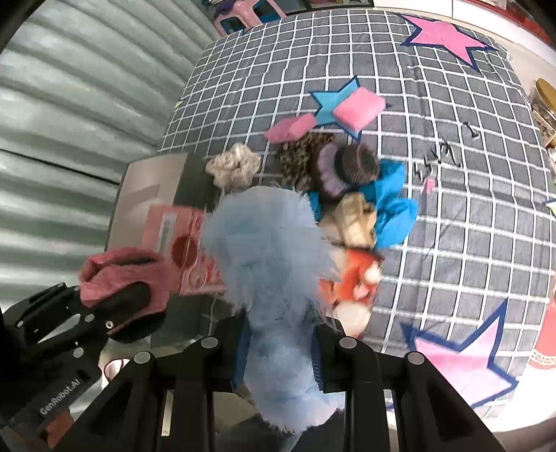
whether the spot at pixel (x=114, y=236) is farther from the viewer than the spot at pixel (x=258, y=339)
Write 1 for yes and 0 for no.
1
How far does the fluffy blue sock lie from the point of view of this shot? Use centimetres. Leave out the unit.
9.2
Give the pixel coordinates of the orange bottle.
not in the image
